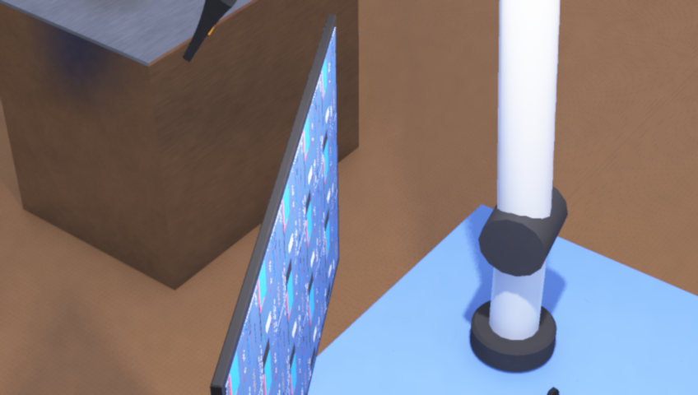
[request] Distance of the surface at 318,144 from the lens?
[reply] 1.21 metres
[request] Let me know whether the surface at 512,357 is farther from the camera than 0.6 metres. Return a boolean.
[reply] true
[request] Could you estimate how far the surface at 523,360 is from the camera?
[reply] 1.49 metres
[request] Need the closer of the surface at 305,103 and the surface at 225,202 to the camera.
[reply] the surface at 305,103
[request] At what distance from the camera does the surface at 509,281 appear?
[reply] 1.45 metres
